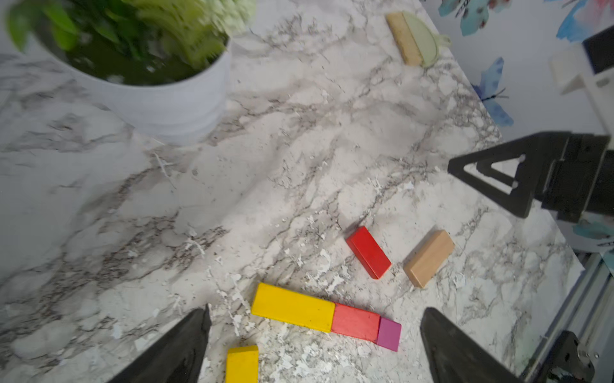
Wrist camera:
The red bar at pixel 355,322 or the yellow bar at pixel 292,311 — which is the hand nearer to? closer: the yellow bar
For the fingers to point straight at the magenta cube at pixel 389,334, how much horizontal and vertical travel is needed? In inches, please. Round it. 4 in to the right and 7 in down.
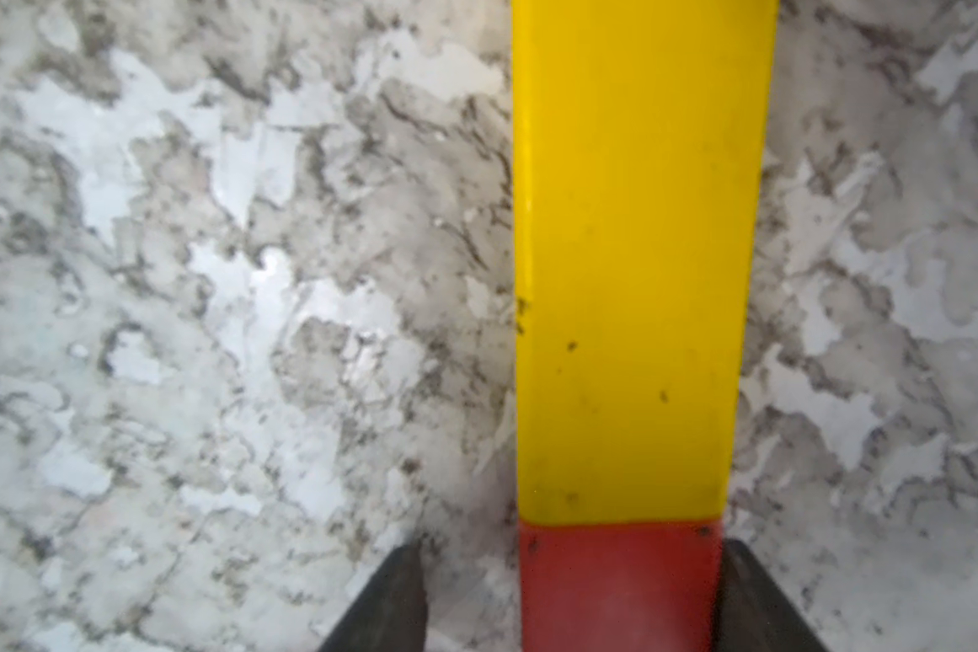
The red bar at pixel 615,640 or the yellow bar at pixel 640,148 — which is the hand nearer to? closer: the red bar
